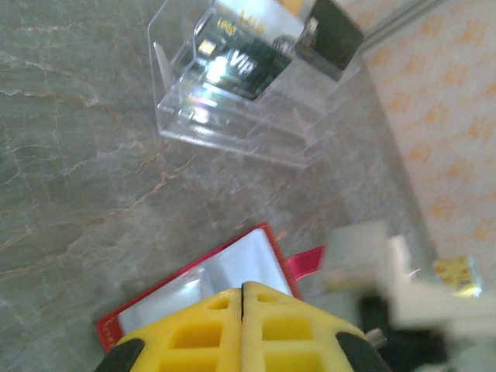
Q1. I'm about to grab the dark VIP card @ column 235, row 61. How wide is it, in cm? Leave out the unit.
A1. 5.1

Q2. Work out how far the dark VIP card @ column 235, row 61 is from the camera's viewpoint. (in cm) Leave out the unit.
A2. 24.0

